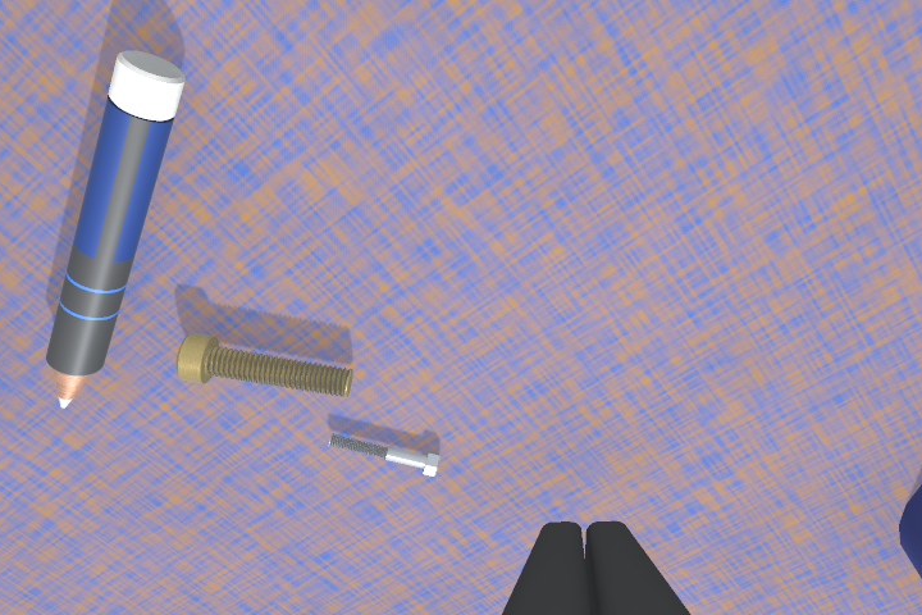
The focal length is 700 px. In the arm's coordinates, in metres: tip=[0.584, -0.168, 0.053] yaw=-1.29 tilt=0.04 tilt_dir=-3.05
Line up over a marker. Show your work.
Marker: at (113, 214)
Spot straight below the gripper: (552, 247)
Gap right in the image ≈ -0.123 m
Gap up in the image ≈ 0.017 m
Image right, in the arm's axes = (cos(yaw), sin(yaw)) = (cos(-1.29), sin(-1.29)) = (0.277, -0.961)
Image up, in the arm's axes = (-sin(yaw), cos(yaw)) = (0.961, 0.277)
Move = gap right × image right + gap up × image up = -0.123 × (0.277, -0.961) + 0.017 × (0.961, 0.277) = (-0.018, 0.123) m
Target = tip + move = (0.584, -0.168) + (-0.018, 0.123) = (0.566, -0.045) m
Distance to move = √((-0.018)² + 0.123²) = 0.124 m
Already lined up (within 0.02 m)? 0.124 ≥ 0.02, so no
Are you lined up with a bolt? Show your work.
Bolt: at (391, 454)
Spot straight below the gripper: (552, 247)
Gap right in the image ≈ -0.057 m
Gap up in the image ≈ -0.077 m
Image right, in the arm's axes = (cos(yaw), sin(yaw)) = (cos(-1.29), sin(-1.29)) = (0.277, -0.961)
Image up, in the arm's axes = (-sin(yaw), cos(yaw)) = (0.961, 0.277)
Move = gap right × image right + gap up × image up = -0.057 × (0.277, -0.961) + (-0.077) × (0.961, 0.277) = (-0.090, 0.033) m
Target = tip + move = (0.584, -0.168) + (-0.090, 0.033) = (0.494, -0.135) m
Distance to move = √((-0.090)² + 0.033²) = 0.096 m
Lined up (within 0.02 m)? 0.096 ≥ 0.02, so no
